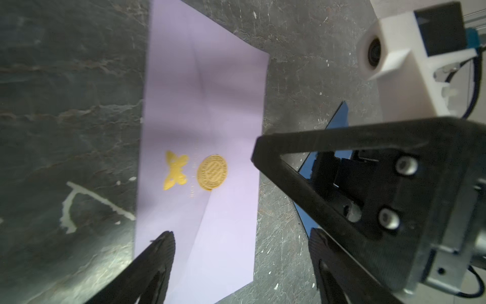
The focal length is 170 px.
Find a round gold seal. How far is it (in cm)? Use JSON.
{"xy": [213, 167], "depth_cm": 14.3}
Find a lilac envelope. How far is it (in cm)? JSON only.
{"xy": [206, 77], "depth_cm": 13.5}
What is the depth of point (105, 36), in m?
0.093
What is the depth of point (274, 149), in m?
0.085
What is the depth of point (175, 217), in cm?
12.4
